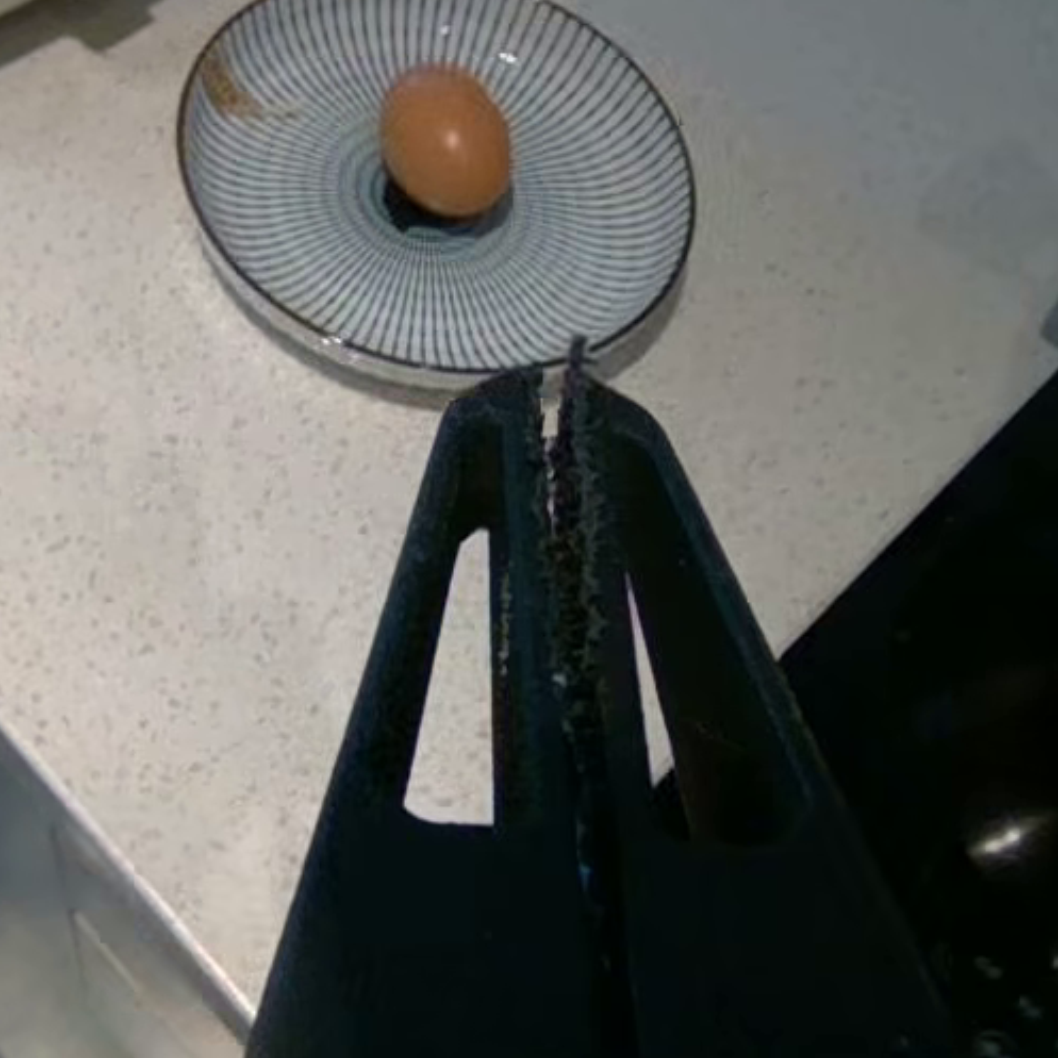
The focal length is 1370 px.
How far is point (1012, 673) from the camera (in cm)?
43.4
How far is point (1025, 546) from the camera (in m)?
0.458
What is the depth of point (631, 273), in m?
0.473
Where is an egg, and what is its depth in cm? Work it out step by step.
Pixel: (445, 137)
Edge pixels: (445, 64), (445, 216)
Size in the image = 216 - 64 = 152 px
Real size ~ 5.2 cm
Distance = focal length * real size / size in the image = 1370 * 5.2 / 152 = 46.9 cm
